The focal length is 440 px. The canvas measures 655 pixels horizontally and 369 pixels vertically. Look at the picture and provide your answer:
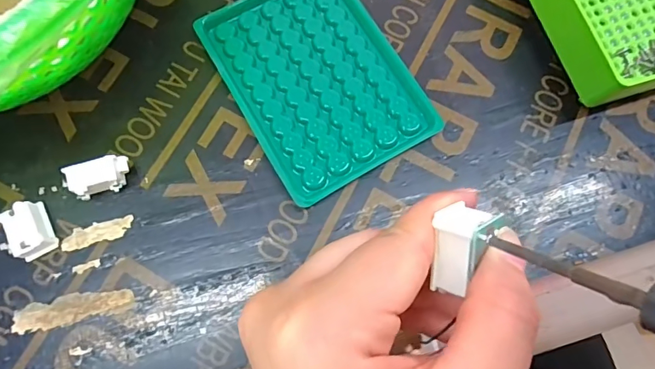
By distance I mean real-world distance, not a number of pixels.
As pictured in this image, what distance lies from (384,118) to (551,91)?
0.101 m

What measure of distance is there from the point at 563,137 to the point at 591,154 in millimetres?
18

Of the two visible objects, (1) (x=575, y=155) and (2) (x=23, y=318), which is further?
(1) (x=575, y=155)

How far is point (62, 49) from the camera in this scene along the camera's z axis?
7.51 inches

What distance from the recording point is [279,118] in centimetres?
24.5

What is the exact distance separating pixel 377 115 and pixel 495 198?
3.12 inches

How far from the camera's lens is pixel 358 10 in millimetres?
261

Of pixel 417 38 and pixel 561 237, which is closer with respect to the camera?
pixel 561 237

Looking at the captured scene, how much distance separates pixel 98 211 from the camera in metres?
0.232

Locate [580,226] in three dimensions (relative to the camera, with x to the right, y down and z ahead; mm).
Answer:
(136, 22, 240)

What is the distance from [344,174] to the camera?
0.789ft

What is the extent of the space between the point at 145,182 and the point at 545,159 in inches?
8.75

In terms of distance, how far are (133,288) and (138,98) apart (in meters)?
0.106

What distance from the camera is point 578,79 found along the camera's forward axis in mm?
244

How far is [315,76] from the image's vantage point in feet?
0.830

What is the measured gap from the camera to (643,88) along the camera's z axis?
25.4cm

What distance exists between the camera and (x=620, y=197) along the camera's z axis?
245mm

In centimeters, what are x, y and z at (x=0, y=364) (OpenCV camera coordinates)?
(-15.8, 8.7, 21.3)

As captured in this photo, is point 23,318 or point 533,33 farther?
point 533,33

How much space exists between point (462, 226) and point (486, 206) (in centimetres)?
11.6

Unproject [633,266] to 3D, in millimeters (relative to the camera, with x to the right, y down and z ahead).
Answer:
(156, 41, 229)
